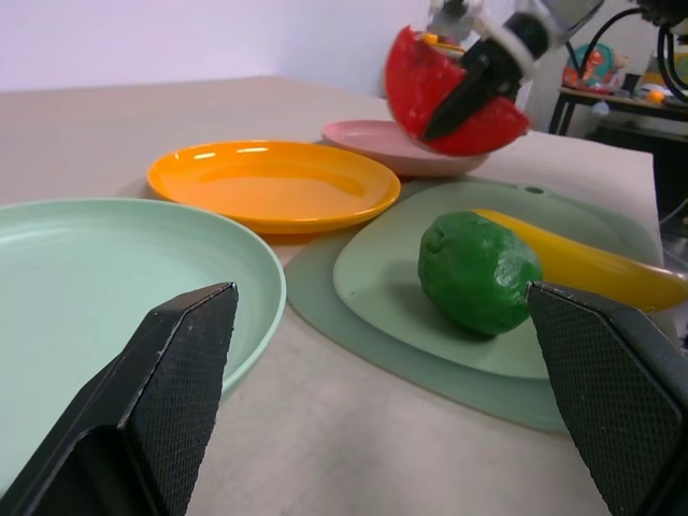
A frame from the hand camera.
From the lens, the spot at pixel 470,347 is about 7.7 inches away.
The camera sees the spot at pixel 216,474 at a depth of 5.3 inches.
Straight-line distance, the spot at pixel 331,199 to the spot at pixel 470,347: 7.2 inches.
